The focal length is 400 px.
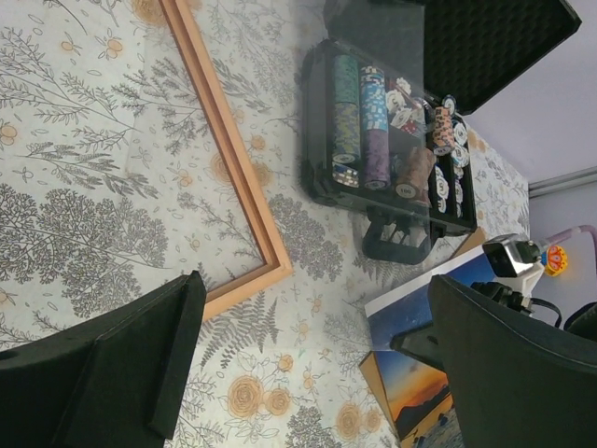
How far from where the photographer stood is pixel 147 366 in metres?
0.10

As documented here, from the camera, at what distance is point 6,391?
0.06m

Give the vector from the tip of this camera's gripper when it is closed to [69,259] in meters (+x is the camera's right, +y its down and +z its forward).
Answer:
(-0.193, 0.008, 0.187)

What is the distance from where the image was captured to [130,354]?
0.09m

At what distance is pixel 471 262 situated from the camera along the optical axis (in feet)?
2.28

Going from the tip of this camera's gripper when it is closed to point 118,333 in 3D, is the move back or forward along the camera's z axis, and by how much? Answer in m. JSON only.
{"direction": "back", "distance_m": 0.059}

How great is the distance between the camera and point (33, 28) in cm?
35.7

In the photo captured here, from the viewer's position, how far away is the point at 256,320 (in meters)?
0.42

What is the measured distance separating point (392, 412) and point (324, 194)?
29.5 centimetres

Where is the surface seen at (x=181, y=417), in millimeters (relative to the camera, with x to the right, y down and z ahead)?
(-104, 173, 360)

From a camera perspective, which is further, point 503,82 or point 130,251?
point 503,82

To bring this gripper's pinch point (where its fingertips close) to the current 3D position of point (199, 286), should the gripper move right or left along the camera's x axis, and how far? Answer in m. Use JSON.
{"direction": "left", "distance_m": 0.042}

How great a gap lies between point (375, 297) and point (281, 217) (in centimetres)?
17.8

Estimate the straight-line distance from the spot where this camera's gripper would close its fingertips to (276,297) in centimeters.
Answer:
30.5

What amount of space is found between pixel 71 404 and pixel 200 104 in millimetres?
406

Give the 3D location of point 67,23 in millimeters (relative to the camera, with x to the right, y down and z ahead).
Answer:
(-209, -181, 375)

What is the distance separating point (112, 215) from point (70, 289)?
0.07 metres

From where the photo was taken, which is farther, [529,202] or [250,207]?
[529,202]

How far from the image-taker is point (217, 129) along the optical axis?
440mm

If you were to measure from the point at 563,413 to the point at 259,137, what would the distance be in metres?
0.45

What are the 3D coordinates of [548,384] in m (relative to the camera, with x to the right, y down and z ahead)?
(0.045, 0.029, 0.068)

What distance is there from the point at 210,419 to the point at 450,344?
12.49 inches

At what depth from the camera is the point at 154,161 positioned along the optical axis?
39.6cm

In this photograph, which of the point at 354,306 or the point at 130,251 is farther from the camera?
the point at 354,306

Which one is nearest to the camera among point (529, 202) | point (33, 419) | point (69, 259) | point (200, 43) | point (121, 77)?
point (33, 419)

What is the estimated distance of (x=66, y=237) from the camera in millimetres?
338

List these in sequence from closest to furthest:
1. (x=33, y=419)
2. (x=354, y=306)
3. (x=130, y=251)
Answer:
(x=33, y=419), (x=130, y=251), (x=354, y=306)
